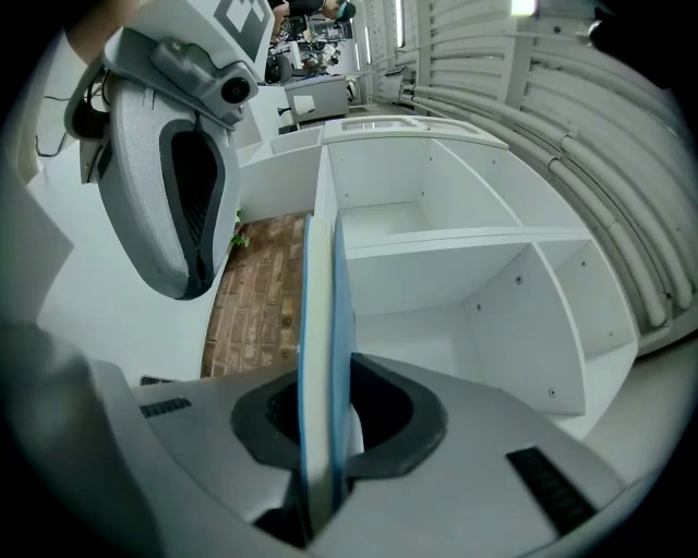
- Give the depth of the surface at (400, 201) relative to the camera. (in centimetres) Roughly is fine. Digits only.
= 58
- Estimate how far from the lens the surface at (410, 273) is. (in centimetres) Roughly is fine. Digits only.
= 22
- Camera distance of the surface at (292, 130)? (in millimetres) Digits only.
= 1366
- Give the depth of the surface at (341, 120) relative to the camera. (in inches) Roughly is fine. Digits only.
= 20
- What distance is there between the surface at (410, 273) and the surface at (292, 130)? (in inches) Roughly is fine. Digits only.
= 79
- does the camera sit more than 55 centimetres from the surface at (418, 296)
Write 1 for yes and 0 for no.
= 0
